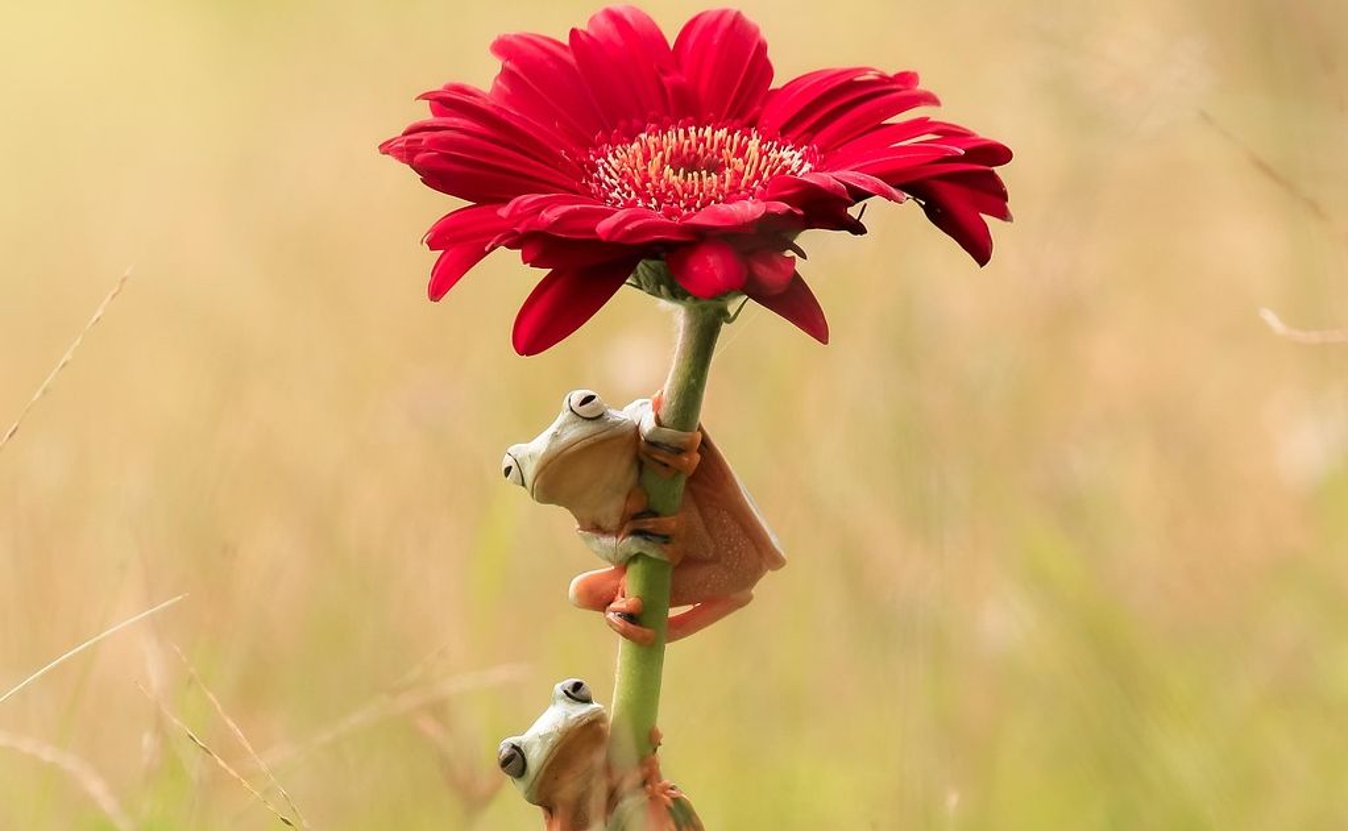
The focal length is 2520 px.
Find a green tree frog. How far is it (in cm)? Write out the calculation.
Location: (623, 516)
Opposite edges: (547, 427), (750, 599)
Size in pixels = √((750 - 547)² + (599 - 427)²) = 266 px
Physical size ≈ 4.3 cm
Distance from the camera = focal length · physical size / size in pixels = 2520 · 4.3 / 266 = 40.7 cm
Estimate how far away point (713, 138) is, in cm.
43.3
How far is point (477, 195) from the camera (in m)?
0.398
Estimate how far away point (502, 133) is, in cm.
40.8
